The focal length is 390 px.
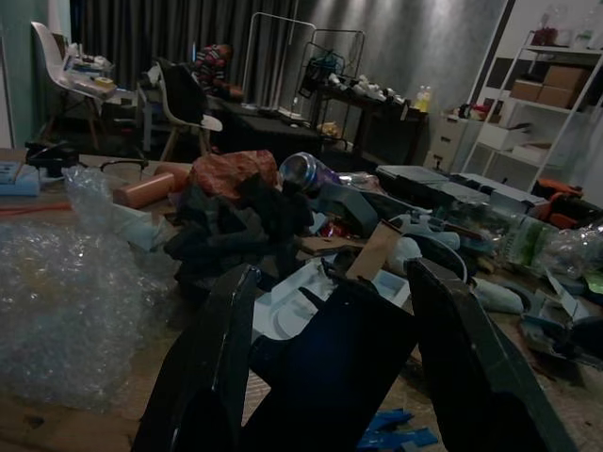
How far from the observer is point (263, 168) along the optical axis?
1.650ft

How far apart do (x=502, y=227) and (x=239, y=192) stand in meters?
0.38

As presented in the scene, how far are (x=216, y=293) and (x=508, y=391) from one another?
0.211 feet

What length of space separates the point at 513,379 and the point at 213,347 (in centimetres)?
5.5

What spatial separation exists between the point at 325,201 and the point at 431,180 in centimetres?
24.3

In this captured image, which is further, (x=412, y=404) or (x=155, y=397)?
(x=412, y=404)

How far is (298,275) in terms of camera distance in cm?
36.9

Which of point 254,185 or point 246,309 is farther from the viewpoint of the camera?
point 254,185

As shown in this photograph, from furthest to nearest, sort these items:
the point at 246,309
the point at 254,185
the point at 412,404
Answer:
the point at 254,185, the point at 412,404, the point at 246,309

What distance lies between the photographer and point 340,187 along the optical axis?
0.53m

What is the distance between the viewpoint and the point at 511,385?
0.213 ft

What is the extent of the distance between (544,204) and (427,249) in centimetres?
35.9

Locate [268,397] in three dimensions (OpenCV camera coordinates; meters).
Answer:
(-0.009, 0.043, 0.095)

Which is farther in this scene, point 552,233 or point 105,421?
point 552,233

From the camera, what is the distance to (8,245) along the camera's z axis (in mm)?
194

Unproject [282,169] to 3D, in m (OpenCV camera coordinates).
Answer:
(-0.032, -0.085, 0.564)

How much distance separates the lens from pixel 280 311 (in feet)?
1.02

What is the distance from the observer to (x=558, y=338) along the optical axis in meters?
0.36

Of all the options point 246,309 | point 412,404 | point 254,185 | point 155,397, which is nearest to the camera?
point 155,397

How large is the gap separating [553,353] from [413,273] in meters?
0.33

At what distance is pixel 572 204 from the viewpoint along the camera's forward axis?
26.56 inches

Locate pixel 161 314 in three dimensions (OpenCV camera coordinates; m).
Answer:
(-0.112, 0.069, 0.298)

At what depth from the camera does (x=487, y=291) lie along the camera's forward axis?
428 millimetres
